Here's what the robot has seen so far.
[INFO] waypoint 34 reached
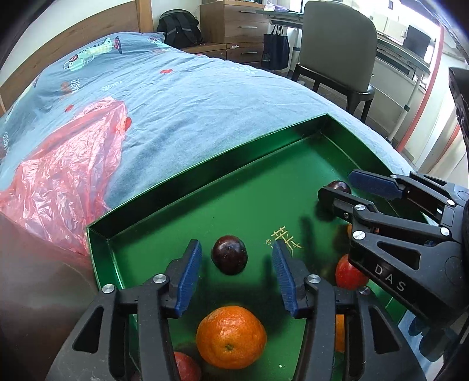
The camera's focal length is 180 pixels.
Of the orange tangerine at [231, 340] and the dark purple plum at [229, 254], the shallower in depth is the orange tangerine.
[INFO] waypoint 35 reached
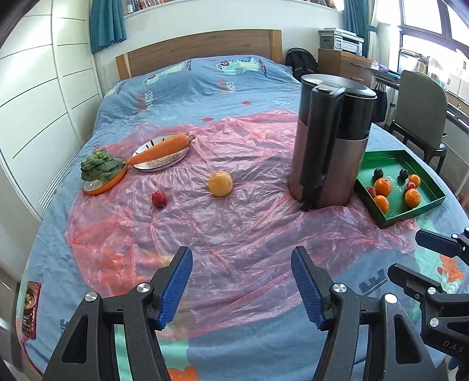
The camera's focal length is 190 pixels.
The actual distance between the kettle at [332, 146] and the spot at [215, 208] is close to 24 centimetres.
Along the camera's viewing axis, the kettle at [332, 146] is 26 centimetres out.
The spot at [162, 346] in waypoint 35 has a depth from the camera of 18 centimetres.
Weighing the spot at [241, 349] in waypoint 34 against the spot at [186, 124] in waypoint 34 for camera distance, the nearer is the spot at [241, 349] in waypoint 34.
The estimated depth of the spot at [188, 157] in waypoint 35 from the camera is 51 centimetres.
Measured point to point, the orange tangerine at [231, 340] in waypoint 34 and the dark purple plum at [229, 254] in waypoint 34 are 6 centimetres apart.
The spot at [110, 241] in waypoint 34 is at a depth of 14 centimetres.
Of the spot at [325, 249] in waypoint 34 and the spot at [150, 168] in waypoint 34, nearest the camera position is the spot at [325, 249] in waypoint 34.
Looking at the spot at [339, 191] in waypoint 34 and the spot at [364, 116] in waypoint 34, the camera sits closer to the spot at [339, 191] in waypoint 34.
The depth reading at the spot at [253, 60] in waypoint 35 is 122 centimetres.
